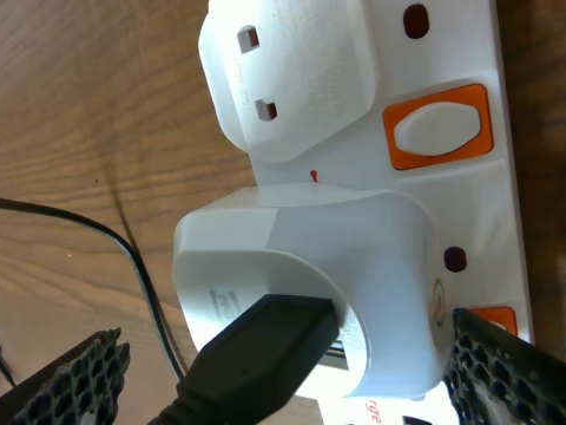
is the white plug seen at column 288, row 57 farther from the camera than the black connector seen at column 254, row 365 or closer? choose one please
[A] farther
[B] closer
[A]
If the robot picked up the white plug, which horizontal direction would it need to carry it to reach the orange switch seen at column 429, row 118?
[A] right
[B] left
[A]
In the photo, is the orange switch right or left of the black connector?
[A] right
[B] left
[A]
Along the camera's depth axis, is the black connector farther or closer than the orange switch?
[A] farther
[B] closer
[B]
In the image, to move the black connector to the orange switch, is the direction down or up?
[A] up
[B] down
[A]
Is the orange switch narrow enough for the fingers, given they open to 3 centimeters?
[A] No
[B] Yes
[B]
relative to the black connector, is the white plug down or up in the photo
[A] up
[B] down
[A]
